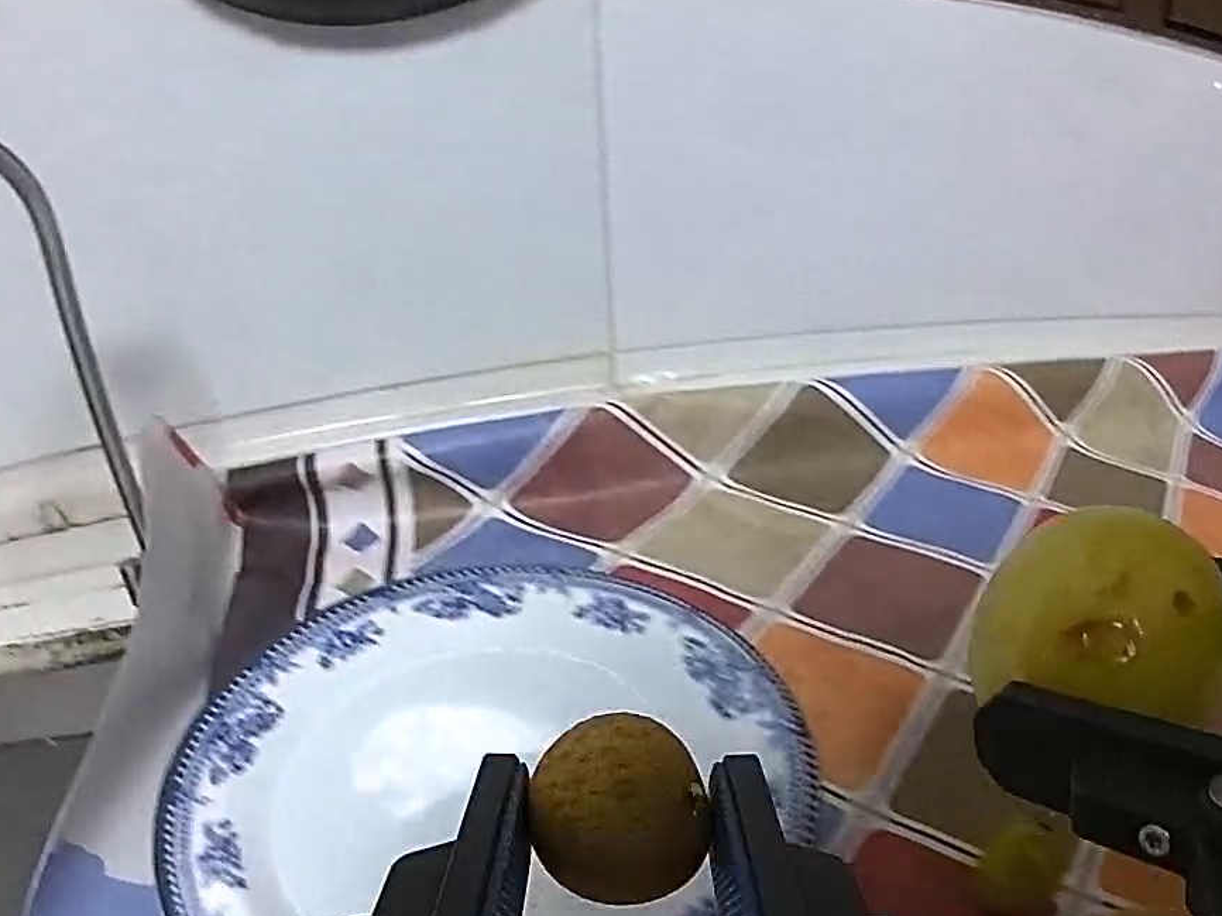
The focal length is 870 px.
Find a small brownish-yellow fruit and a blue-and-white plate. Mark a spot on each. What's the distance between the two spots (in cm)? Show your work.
Small brownish-yellow fruit: pixel (615, 800), depth: about 10.8 cm
Blue-and-white plate: pixel (342, 750), depth: about 29.2 cm
Difference across the image: about 10.4 cm
Depth difference = 29.2 - 10.8 = 18.4 cm
Straight-line distance = sqrt(difference across the image^2 + depth difference^2) = sqrt(10.4^2 + 18.4^2) = 21.1 cm
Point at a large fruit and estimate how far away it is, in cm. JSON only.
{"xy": [1109, 610], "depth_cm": 11.9}
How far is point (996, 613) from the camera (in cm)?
14.0
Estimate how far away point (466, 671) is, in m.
0.324
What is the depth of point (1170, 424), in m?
0.466
